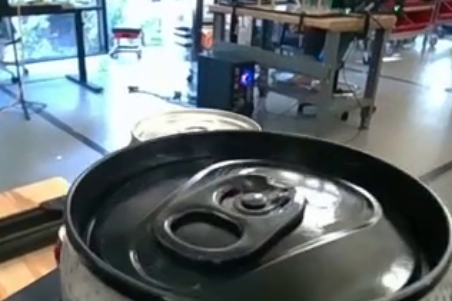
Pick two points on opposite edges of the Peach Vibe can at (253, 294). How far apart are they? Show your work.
True span: about 5.8 cm
Opposite edges: (62, 294), (451, 294)
Span in the image = 451 - 62 = 389 px
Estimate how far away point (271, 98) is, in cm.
389.0
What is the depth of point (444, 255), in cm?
6.8
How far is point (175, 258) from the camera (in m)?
0.069
